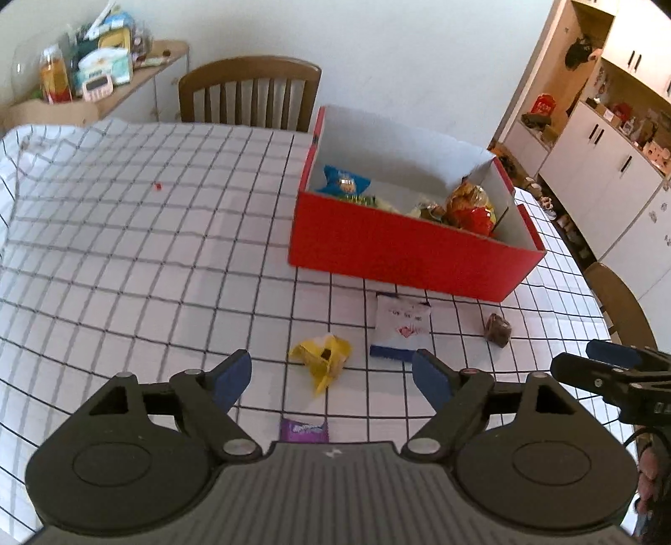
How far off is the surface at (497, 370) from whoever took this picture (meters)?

0.316 m

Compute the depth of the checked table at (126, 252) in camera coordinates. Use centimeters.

31.6 cm

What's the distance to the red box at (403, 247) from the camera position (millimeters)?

307 mm

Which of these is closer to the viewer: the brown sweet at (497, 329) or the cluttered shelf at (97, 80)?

the brown sweet

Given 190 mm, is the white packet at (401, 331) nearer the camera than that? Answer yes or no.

no

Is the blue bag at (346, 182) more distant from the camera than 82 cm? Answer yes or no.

no

